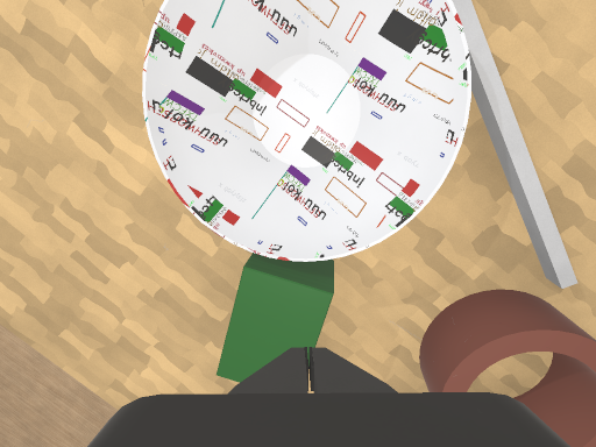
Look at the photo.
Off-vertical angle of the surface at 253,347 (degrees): 90
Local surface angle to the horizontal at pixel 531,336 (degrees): 2
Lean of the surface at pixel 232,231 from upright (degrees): 38
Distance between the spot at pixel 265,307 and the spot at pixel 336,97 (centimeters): 12.9
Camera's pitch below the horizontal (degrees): 74
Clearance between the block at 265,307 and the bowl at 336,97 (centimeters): 0.7
